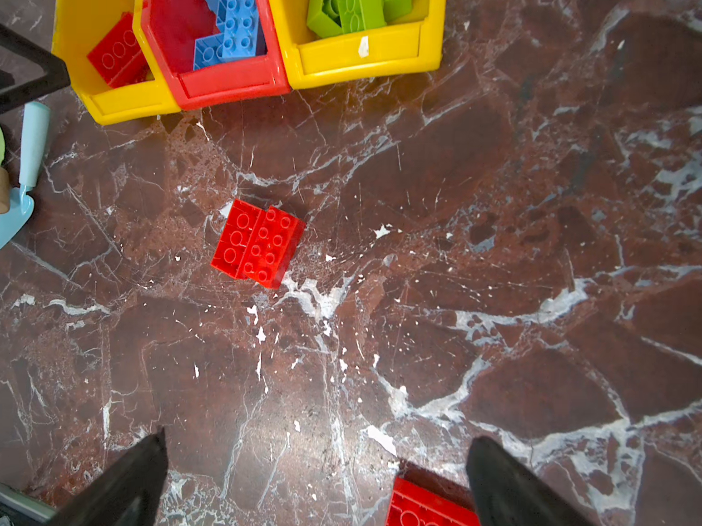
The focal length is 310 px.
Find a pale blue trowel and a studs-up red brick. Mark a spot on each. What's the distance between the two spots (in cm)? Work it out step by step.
Pale blue trowel: at (10, 222), depth ≈ 41.7 cm
Studs-up red brick: at (261, 237), depth ≈ 27.0 cm
Gap in the image plane ≈ 36.8 cm
Depth gap = 41.7 - 27.0 = 14.7 cm
Straight-line distance = sqrt(gap in the image plane^2 + depth gap^2) = sqrt(36.8^2 + 14.7^2) = 39.6 cm
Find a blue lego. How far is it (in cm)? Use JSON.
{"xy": [207, 46], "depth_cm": 31.1}
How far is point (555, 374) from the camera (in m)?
0.21
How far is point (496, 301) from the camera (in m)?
0.23
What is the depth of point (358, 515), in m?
0.25
